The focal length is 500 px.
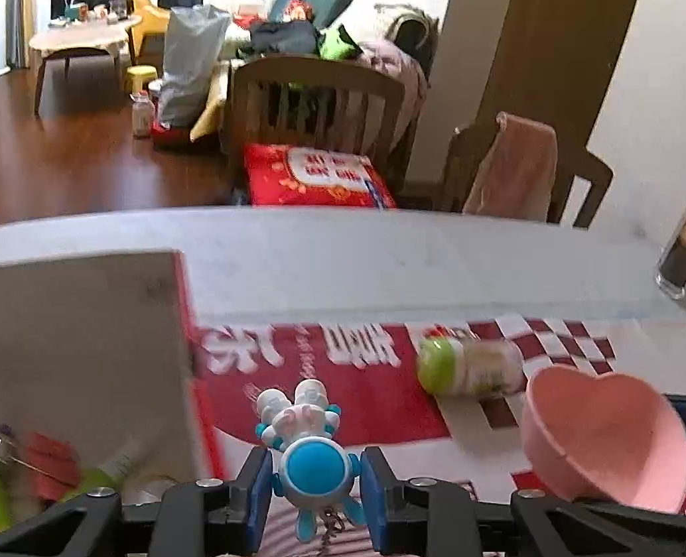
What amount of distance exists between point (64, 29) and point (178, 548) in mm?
3806

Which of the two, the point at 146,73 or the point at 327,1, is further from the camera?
the point at 146,73

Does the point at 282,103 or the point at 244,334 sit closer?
the point at 244,334

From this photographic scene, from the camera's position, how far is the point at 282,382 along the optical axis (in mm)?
378

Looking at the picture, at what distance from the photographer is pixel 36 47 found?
2.439m

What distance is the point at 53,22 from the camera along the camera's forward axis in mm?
2958

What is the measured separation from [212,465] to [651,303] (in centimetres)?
64.0

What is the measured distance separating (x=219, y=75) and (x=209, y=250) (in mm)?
1911

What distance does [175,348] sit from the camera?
0.356 metres

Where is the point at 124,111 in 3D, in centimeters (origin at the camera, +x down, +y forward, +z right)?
(-107.3, 275.8, -132.2)

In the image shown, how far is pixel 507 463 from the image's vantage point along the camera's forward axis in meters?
0.351

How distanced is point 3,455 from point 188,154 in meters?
2.314

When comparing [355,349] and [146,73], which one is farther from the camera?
[146,73]

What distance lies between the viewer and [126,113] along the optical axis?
9.006 feet

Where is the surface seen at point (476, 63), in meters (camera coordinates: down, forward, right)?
(-0.971, 2.037, 0.599)

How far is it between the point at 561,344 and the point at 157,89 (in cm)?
261.4

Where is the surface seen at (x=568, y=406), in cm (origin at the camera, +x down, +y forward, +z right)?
(4.4, 16.5, 8.3)

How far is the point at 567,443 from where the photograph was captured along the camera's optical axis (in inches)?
6.31

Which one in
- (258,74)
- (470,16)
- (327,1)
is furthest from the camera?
(327,1)

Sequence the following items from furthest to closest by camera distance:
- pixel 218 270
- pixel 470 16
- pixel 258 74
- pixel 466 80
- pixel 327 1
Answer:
pixel 327 1, pixel 466 80, pixel 470 16, pixel 258 74, pixel 218 270

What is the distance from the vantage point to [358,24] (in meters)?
2.091

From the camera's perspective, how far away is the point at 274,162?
1150 mm

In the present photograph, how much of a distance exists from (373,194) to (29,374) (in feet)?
2.954
